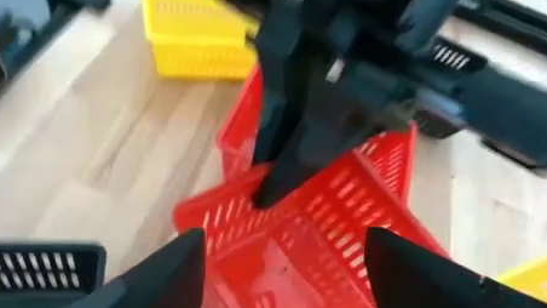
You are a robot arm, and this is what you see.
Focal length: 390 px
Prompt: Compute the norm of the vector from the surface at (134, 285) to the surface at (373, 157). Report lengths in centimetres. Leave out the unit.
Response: 34.1

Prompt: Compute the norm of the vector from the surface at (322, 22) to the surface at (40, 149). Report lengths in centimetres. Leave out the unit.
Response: 25.4

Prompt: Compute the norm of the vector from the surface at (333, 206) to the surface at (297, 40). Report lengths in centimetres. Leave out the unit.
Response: 10.5

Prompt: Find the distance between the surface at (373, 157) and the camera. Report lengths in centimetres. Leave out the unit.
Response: 38.6

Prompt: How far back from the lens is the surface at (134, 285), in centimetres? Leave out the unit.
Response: 6.7

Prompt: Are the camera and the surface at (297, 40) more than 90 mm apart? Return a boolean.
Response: True

